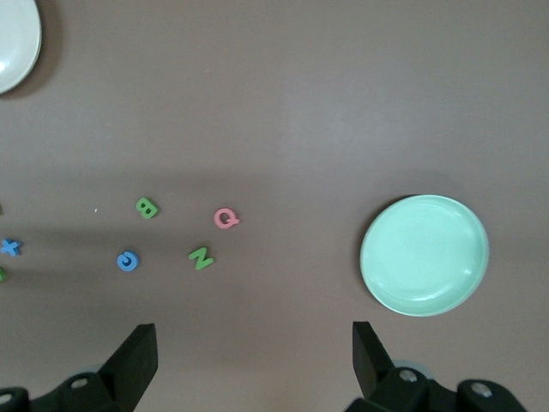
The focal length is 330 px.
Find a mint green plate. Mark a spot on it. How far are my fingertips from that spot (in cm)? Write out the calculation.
Where the fingertips would meet: pixel (254, 328), depth ≈ 16.4 cm
Mint green plate: pixel (424, 252), depth ≈ 53.7 cm
Ahead = object depth - fingertip depth = 53.7 - 16.4 = 37.3 cm
Right of the fingertips ≈ 25.1 cm
Down from the fingertips ≈ 1.4 cm
Distance = √(ahead² + right² + down²) = √(37.3² + 25.1² + 1.4²) = 45.0 cm
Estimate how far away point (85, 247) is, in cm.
54.3
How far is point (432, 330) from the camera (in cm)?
56.4
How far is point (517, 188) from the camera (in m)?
0.525
